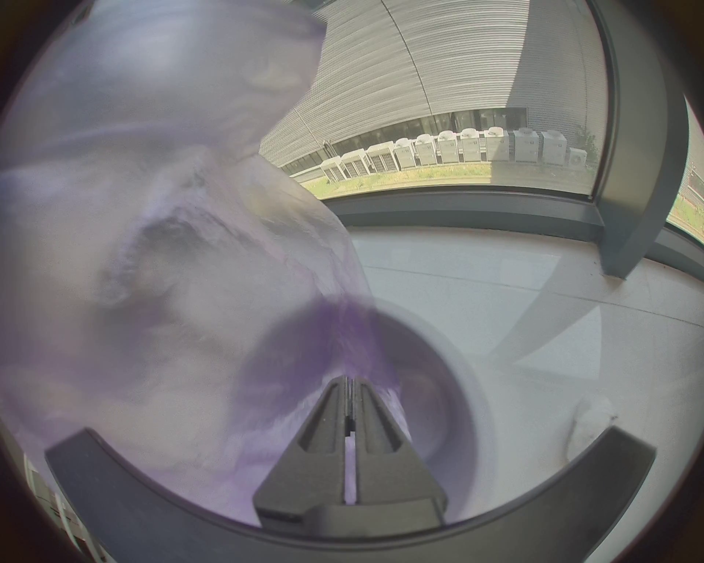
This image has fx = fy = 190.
Q1. So how far away from us is point (509, 204) in this picture? Reply in plain English.
A1. Point (509, 204) appears at a camera distance of 30.7 cm.

Q2. How much further away from here is point (390, 306) than point (514, 368)? Reply in plain English.
A2. The depth gap between point (514, 368) and the farther point (390, 306) is 16.7 cm.

Q3. distance point (432, 312) and point (514, 368)
Reply in plain English.
A3. The Euclidean distance from point (432, 312) to point (514, 368) measures 17.7 cm.

Q4. Is point (444, 254) nearer than 20 cm to the camera or not? (Y/N)
A4. N.

Q5. If I'm looking through this camera, how far away is point (514, 382)? Reply in plain English.
A5. Looking through the camera, point (514, 382) is about 21.6 cm away.

Q6. What's the as-the-crow-flies distance from point (477, 379) to point (514, 382)? Reply in plain English.
A6. Between point (477, 379) and point (514, 382), the distance is 6.3 cm.

Q7. I'm wondering how far point (509, 204) is from point (390, 306). Reply in plain English.
A7. The 3D distance between point (390, 306) and point (509, 204) comes to 33.8 cm.

Q8. Let me know whether point (477, 379) is farther from the camera than 45 cm. (Y/N)
A8. N.

